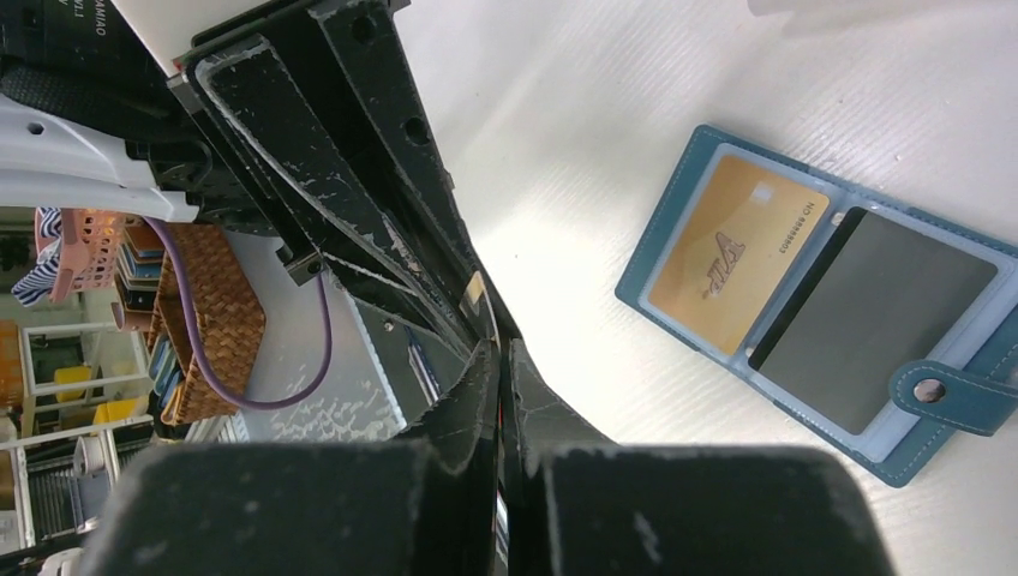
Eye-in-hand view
### To centre the gold credit card at pixel <758, 213> in a zoomed-in view, which direction should the image itself be dragged, left or right? Format: JSON
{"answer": "left"}

### Where would you grab the card holder at pixel <743, 300>, its right or left side, to pull it out toward the nearest side edge of the image? Format: JSON
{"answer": "right"}

### Counting pixel columns from the left edge, does the gold credit card at pixel <758, 213> come before the middle column? Format: JSON
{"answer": "no"}

